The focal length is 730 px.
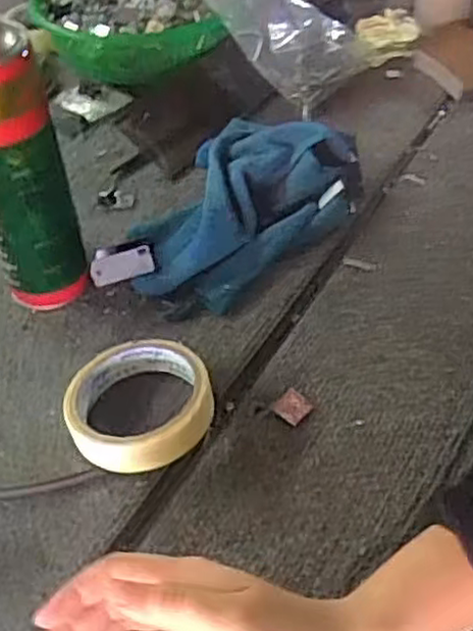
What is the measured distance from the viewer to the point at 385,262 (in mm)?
576

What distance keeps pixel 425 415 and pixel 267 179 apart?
0.771 feet

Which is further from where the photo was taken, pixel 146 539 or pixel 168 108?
pixel 168 108

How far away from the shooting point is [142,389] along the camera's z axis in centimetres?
50.2

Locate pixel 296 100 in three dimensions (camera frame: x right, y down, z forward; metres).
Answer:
(0.058, -0.209, 0.705)

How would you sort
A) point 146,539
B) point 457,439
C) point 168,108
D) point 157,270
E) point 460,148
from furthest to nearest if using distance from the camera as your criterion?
point 168,108, point 460,148, point 157,270, point 457,439, point 146,539

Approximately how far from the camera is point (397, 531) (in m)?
0.426

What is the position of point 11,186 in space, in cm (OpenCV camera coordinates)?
(-14.7, -8.4, 47.3)

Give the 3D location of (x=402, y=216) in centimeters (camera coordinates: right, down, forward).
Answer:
(13.9, -8.3, 61.2)

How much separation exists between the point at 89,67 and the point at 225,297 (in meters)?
0.331

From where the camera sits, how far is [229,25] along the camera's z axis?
71.0 centimetres

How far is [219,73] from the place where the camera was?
0.737 m

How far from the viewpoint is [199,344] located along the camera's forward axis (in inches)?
20.54

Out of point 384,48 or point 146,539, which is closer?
point 146,539

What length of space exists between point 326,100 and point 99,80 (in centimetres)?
23.1

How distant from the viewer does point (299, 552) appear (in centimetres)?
41.9

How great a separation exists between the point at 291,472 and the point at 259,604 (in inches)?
5.45

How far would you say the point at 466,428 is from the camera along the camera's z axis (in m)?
0.472

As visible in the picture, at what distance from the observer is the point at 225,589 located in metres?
0.326

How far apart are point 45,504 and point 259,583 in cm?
16.7

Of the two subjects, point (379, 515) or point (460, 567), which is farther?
point (379, 515)

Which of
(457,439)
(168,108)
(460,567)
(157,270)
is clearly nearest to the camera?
(460,567)

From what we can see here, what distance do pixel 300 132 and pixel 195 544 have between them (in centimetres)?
36.4
